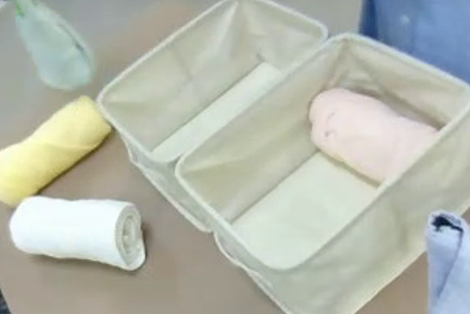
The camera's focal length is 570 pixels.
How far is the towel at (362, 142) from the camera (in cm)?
68.1
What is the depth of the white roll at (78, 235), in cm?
77.6
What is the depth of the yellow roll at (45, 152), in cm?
95.4
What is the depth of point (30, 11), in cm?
74.3
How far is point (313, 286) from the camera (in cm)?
53.0
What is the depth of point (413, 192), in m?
0.535
